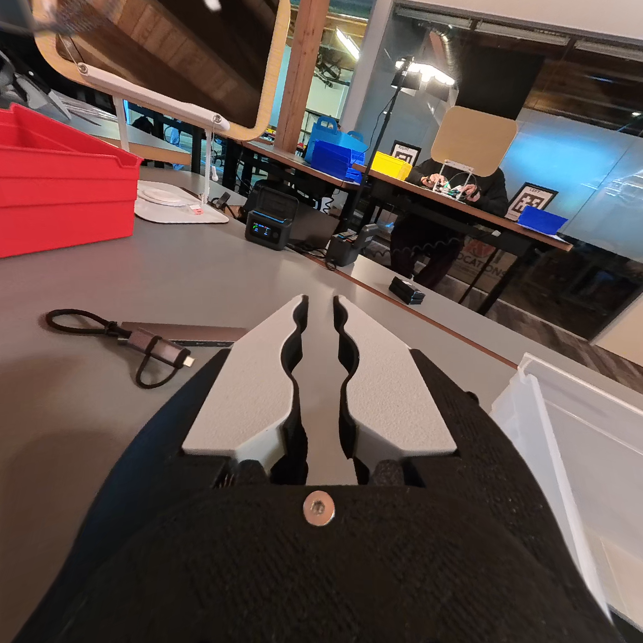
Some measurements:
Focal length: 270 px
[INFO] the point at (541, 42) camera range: 259.8 centimeters
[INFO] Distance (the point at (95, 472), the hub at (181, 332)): 12.3 centimeters
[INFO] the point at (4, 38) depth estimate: 108.2 centimeters
